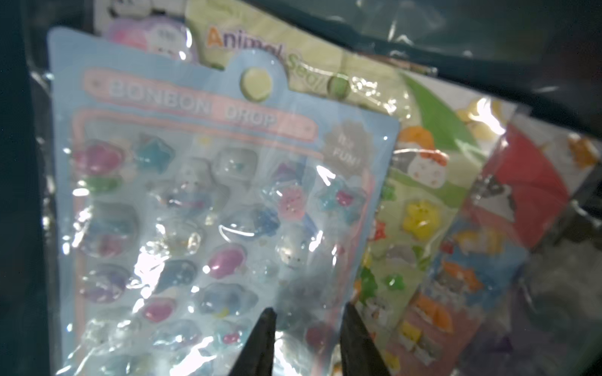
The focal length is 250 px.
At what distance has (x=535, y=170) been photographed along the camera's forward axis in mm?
71

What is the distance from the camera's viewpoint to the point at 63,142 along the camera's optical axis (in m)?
0.072

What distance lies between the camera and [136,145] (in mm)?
76

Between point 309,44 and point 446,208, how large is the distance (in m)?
0.065

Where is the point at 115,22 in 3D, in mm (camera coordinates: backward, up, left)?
(-65, 39, 47)

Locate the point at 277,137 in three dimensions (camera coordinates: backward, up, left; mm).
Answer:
(-81, 15, 7)

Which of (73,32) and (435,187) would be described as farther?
(435,187)

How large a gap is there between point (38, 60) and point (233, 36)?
4.8cm

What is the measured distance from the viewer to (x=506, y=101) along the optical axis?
7.5 cm

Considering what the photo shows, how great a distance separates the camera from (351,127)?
78 mm

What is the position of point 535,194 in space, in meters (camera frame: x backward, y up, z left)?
(-0.075, -0.002, -0.071)

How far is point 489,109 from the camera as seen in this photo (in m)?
0.075

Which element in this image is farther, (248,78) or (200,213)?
(200,213)

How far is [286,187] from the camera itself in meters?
0.086

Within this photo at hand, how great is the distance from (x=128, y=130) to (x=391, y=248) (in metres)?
0.090

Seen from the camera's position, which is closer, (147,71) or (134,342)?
(147,71)

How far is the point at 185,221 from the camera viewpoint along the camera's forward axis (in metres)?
0.092

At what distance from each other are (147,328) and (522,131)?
0.446ft

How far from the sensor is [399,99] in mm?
76

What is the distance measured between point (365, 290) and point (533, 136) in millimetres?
70

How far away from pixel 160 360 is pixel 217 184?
0.223ft
